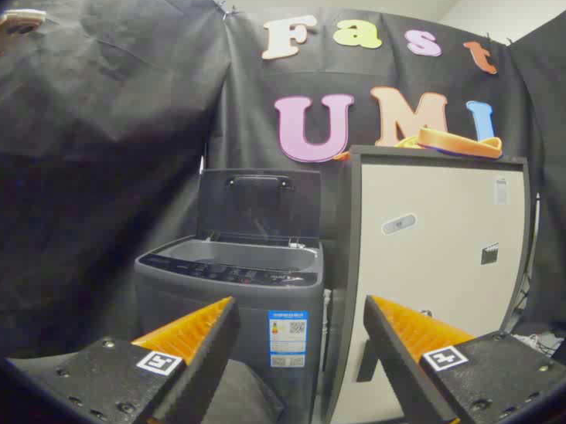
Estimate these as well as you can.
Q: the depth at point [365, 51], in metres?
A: ~0.830 m
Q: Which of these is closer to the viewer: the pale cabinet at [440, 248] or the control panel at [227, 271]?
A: the pale cabinet
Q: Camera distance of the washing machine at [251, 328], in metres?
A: ~0.350 m
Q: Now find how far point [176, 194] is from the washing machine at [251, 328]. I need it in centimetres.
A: ~57.6 cm
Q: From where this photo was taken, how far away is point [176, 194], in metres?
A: ~0.768 m
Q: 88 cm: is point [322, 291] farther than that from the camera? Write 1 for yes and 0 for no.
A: 0
